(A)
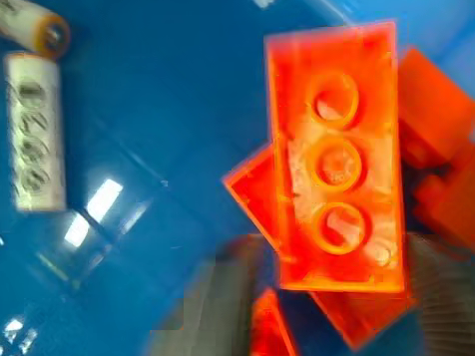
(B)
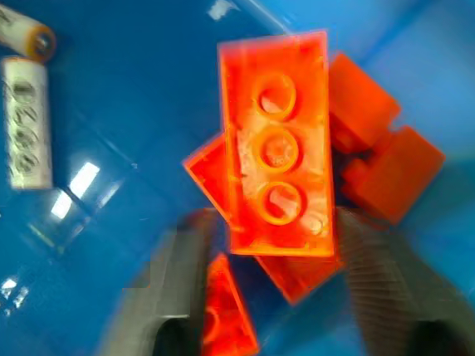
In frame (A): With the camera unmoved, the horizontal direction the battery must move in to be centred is right.
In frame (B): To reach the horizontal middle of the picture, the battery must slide right.
